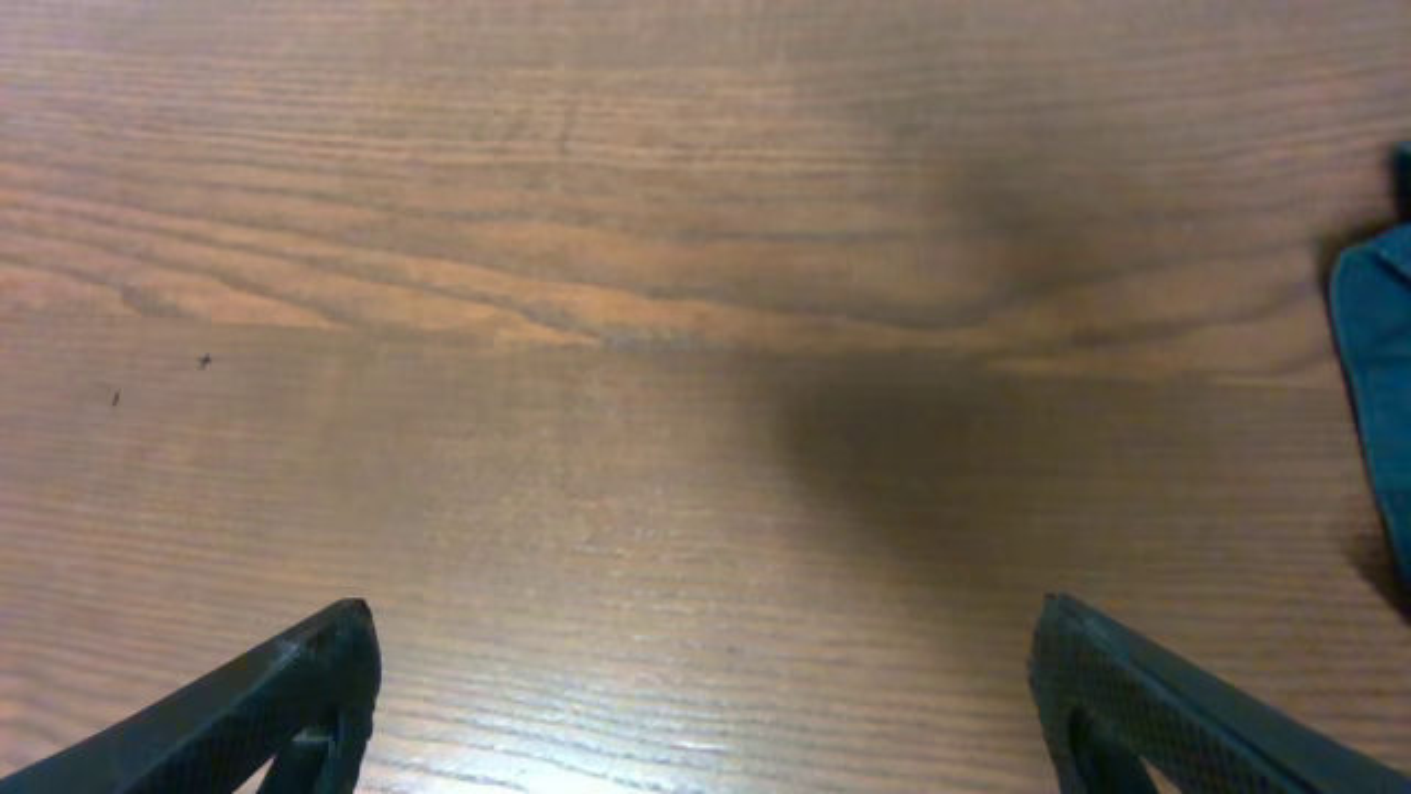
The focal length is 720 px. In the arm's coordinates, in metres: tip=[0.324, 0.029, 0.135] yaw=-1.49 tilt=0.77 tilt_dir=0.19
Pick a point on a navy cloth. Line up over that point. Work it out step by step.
Navy cloth: at (1370, 296)
Spot straight below the gripper: (747, 651)
Gap right in the image ≈ 0.210 m
Gap up in the image ≈ 0.111 m
Image right, in the arm's axes = (cos(yaw), sin(yaw)) = (cos(-1.49), sin(-1.49)) = (0.081, -0.997)
Image up, in the arm's axes = (-sin(yaw), cos(yaw)) = (0.997, 0.081)
Move = gap right · image right + gap up · image up = 0.210 · (0.081, -0.997) + 0.111 · (0.997, 0.081) = (0.128, -0.200) m
Goal = tip + move = (0.324, 0.029) + (0.128, -0.200) = (0.452, -0.171) m
Distance to move = √(0.128² + (-0.200)²) = 0.237 m
Already lined up (within 0.02 m)? 0.237 ≥ 0.02, so no
